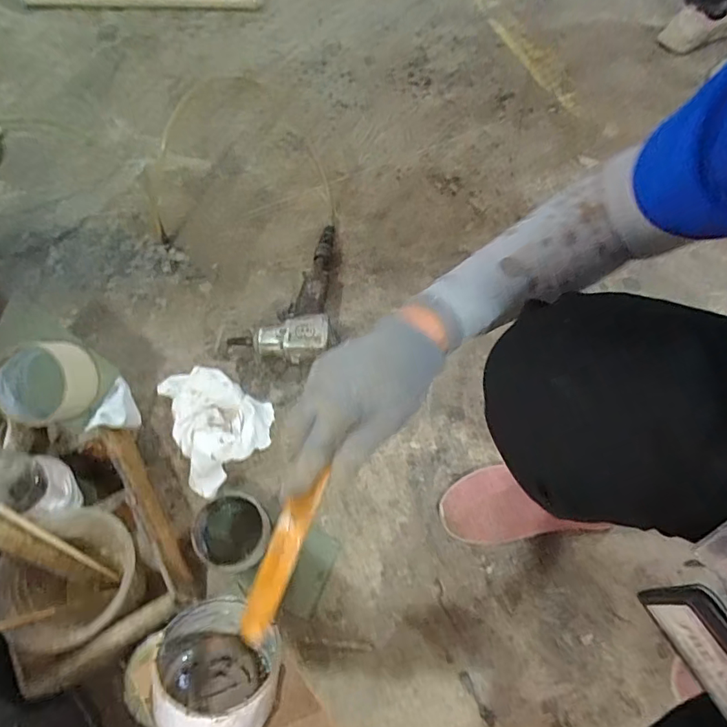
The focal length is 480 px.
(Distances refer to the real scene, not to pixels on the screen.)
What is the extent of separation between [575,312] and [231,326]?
525mm

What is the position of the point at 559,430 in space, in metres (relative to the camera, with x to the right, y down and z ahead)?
(0.133, 0.045, 0.328)

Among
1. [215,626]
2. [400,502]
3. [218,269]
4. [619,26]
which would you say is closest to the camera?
[215,626]

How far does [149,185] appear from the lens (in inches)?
33.02

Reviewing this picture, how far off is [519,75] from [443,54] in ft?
0.61

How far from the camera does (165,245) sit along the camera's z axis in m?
0.79

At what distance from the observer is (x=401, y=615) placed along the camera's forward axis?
22.08 inches

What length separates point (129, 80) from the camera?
995mm

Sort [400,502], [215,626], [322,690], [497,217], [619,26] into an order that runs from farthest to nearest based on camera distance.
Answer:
[619,26] → [497,217] → [400,502] → [322,690] → [215,626]

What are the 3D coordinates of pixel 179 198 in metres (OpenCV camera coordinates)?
(-0.321, -0.289, 0.844)

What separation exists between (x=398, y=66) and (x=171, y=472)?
1.00 meters

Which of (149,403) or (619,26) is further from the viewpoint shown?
(619,26)

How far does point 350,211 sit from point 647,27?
106.1 centimetres

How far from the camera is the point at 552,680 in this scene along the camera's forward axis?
542 millimetres

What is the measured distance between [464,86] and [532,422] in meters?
1.02

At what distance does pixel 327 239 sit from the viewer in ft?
2.67

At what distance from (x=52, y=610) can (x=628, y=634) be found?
2.015 ft

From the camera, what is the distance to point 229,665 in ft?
1.19

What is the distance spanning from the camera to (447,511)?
592 millimetres

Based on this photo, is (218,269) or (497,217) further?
(497,217)

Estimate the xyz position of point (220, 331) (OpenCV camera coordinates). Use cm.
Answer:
(-21.3, -4.8, 71.8)

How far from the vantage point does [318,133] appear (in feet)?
3.06

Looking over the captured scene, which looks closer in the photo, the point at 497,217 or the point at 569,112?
the point at 497,217
